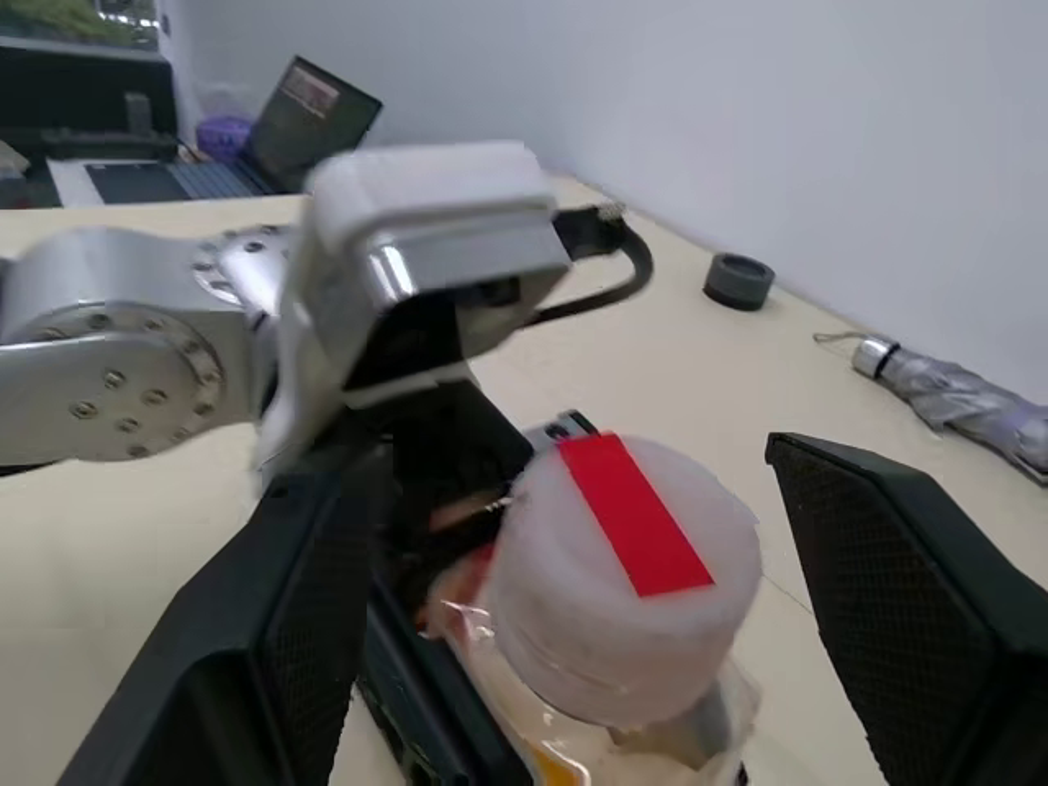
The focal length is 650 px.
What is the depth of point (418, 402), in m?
0.172
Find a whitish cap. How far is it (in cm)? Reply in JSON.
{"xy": [631, 565], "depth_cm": 9.9}
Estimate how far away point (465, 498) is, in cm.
16.5
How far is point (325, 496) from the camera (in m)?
0.077
